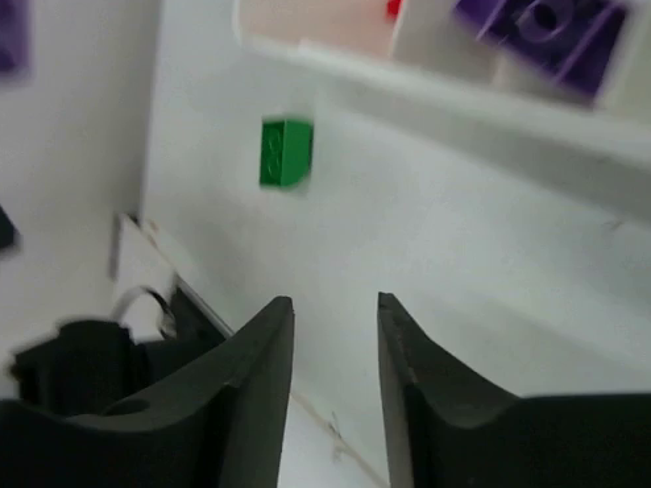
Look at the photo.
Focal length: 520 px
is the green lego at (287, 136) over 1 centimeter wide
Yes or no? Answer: Yes
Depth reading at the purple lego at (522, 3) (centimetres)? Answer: 17.0
